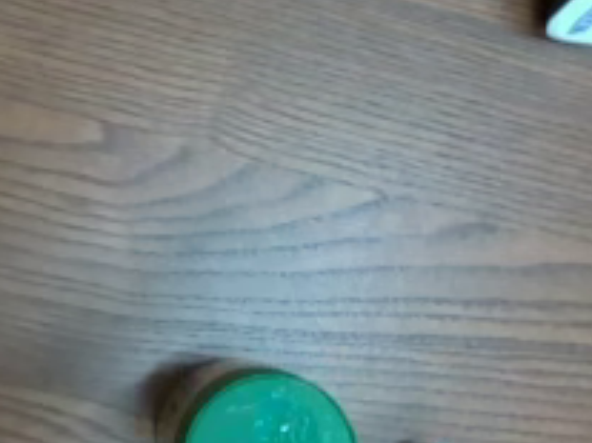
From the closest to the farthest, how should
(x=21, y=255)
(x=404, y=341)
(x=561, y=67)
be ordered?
(x=21, y=255) < (x=404, y=341) < (x=561, y=67)

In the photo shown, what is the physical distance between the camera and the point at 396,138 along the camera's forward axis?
44.6cm

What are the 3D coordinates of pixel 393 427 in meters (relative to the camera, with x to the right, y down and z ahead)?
(0.043, 0.094, 0.431)

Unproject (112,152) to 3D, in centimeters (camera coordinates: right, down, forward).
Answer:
(-8.2, -3.1, 41.3)

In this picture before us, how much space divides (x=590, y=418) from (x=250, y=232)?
18.2 centimetres

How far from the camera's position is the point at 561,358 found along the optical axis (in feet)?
1.490

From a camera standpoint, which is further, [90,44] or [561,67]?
[561,67]

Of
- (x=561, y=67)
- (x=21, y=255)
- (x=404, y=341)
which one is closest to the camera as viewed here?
(x=21, y=255)

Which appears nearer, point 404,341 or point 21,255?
point 21,255

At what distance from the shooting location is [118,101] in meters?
0.417

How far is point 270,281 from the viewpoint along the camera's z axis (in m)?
0.424

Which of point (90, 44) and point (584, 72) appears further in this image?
point (584, 72)

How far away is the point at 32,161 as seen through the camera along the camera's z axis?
404 millimetres

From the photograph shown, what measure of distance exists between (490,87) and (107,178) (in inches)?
7.21

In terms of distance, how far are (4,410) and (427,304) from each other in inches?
7.80

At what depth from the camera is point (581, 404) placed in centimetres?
45.4

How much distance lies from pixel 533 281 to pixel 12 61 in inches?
10.19

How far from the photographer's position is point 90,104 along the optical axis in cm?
41.3

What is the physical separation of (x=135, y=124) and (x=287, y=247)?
0.288 ft

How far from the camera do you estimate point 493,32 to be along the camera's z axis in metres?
0.462

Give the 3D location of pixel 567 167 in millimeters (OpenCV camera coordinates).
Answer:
(124, -24, 464)

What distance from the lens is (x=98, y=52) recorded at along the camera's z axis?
1.367 ft

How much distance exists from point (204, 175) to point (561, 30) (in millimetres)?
175
